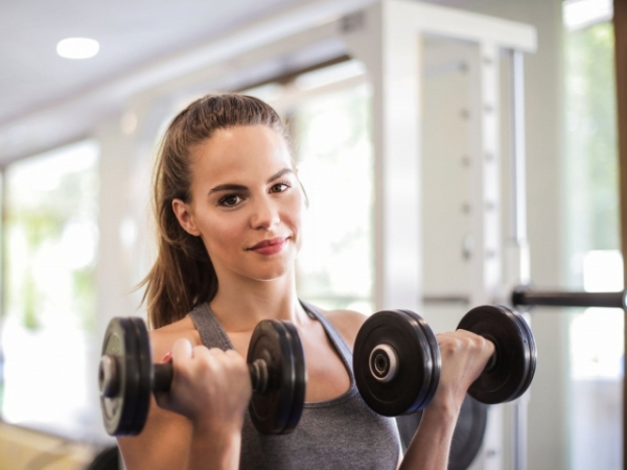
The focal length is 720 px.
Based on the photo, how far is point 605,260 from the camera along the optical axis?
3080 mm

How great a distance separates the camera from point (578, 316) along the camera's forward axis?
3141mm

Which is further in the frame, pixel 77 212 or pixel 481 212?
pixel 77 212

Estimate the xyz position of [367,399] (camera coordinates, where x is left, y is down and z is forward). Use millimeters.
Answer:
(-85, 260, 1129)

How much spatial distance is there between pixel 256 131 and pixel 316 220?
3.10 meters

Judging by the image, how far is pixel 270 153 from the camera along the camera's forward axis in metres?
1.17

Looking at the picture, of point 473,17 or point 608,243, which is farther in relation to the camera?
point 608,243

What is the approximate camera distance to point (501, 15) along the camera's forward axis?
3.42m

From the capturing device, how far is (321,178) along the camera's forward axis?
426 cm

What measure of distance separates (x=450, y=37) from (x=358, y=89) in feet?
2.67

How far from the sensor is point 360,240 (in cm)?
409

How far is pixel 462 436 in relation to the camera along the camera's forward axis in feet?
5.81

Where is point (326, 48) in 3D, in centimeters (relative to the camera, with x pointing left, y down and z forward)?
(-7, -102, 389)

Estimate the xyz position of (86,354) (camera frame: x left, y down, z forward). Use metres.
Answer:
(1.93, 1.02, 6.08)

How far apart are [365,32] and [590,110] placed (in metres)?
1.50

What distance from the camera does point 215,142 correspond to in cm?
118

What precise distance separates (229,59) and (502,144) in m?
1.51

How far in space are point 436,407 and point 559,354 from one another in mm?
2164

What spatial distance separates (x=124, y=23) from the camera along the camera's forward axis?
12.1 ft

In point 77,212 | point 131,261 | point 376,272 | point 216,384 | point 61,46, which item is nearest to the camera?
point 216,384

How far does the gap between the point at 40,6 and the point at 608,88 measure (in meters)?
2.59

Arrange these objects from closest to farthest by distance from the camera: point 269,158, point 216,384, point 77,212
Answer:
1. point 216,384
2. point 269,158
3. point 77,212
